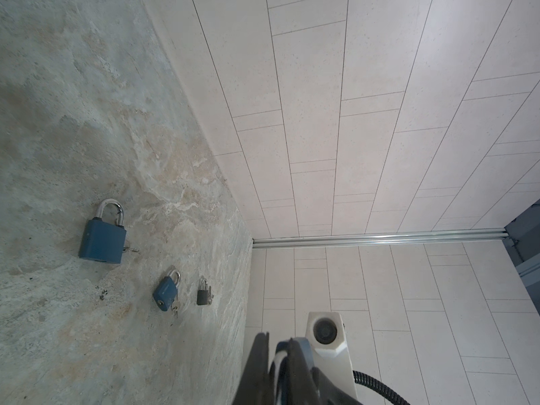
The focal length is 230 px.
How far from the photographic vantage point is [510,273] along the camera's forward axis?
30.19 inches

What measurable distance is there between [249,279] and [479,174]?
2.675ft

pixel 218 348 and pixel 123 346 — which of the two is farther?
pixel 218 348

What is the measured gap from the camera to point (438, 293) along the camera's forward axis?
77.3 cm

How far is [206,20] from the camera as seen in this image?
41.8cm

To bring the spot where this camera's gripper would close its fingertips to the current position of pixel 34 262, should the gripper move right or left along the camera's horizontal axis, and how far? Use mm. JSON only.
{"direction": "left", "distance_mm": 207}

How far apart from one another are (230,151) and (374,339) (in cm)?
72.6

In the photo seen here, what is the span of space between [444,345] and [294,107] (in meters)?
0.809

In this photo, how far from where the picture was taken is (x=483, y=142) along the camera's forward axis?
0.561 metres

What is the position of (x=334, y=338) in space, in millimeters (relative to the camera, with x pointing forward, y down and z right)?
(199, 116, 58)

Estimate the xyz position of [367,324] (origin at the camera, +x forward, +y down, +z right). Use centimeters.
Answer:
(75.8, 39.4, 33.4)

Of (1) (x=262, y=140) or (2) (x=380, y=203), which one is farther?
(2) (x=380, y=203)

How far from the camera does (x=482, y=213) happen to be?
2.522 ft

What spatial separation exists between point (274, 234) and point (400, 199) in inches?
18.85

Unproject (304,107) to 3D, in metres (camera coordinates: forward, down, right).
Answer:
(0.533, -0.201, 0.077)

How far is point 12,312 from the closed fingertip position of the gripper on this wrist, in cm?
22.6

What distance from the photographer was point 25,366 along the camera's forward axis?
179 mm

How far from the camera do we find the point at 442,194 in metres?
0.713

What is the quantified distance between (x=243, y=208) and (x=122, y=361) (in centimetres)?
59.1

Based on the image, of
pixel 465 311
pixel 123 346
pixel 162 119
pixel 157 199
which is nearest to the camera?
pixel 123 346

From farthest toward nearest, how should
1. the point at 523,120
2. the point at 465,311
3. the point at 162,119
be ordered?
the point at 465,311 > the point at 523,120 > the point at 162,119

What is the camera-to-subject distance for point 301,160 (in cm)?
65.0

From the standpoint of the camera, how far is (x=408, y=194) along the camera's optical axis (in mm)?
724

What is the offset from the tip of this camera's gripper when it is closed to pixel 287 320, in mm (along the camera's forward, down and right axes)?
(718, 351, 65)

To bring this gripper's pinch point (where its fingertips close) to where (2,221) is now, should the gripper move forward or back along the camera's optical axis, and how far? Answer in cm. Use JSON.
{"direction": "forward", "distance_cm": 8.7}

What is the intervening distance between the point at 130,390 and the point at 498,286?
41.75 inches
